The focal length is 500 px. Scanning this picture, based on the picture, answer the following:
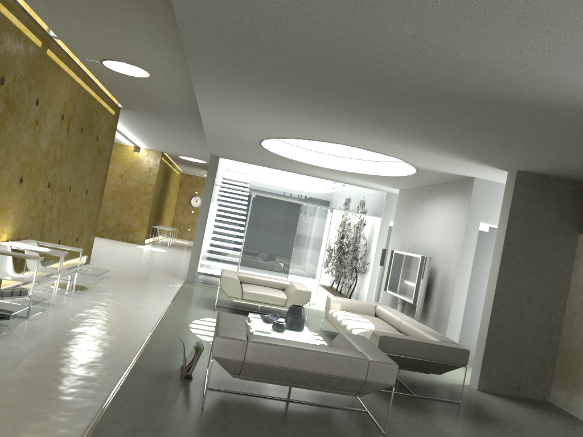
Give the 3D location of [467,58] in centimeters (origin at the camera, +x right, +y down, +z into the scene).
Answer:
(108, -98, 309)

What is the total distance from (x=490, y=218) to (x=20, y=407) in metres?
6.16

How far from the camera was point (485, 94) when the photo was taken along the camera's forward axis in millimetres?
3657

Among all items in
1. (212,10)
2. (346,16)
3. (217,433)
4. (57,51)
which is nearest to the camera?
(346,16)

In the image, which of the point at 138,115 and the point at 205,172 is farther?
the point at 205,172

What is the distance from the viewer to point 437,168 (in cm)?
706

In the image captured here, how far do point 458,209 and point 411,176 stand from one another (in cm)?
108

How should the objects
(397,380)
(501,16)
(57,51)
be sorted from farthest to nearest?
(57,51) > (397,380) > (501,16)

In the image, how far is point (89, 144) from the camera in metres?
8.92

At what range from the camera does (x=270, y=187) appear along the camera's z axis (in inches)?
425

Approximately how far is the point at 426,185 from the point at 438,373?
4.15 m

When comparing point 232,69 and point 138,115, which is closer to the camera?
point 232,69

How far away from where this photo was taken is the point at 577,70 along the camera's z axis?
9.68 feet

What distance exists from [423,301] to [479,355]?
1.95m

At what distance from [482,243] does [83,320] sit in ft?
17.9

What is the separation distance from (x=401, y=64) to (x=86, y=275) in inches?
245

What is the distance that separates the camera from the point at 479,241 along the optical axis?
7.35 m

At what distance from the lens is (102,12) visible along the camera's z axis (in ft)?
17.0

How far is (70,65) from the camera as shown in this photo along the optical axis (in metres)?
7.25

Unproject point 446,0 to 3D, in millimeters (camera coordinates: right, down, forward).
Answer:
(752, -1056, 2448)

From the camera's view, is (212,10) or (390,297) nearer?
(212,10)

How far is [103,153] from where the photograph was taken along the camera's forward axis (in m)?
9.99

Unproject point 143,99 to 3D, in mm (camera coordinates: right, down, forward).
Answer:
(-2697, -2167, 9216)
